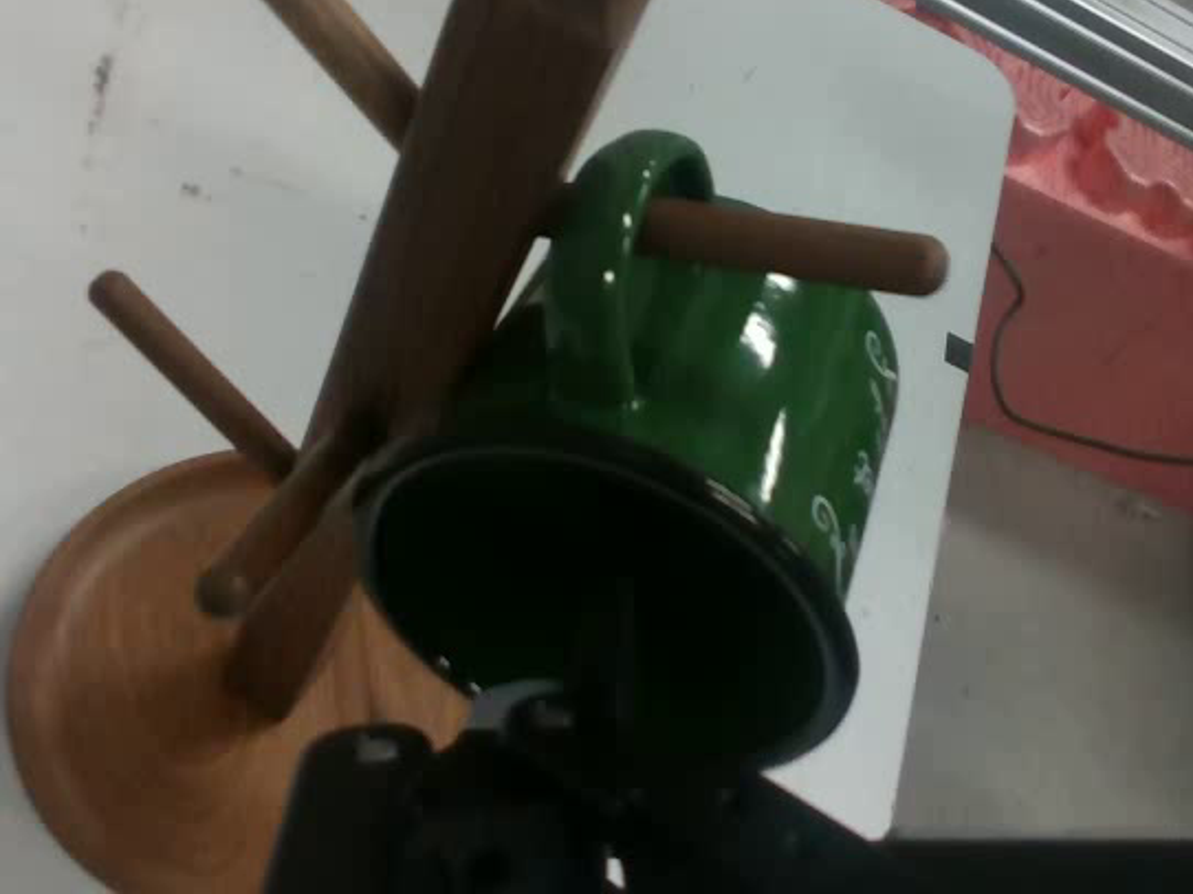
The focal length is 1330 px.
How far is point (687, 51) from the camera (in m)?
0.65
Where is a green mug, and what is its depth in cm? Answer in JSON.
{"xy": [657, 443], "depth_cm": 20.7}
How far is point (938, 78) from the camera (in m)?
0.71
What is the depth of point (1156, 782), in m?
1.23
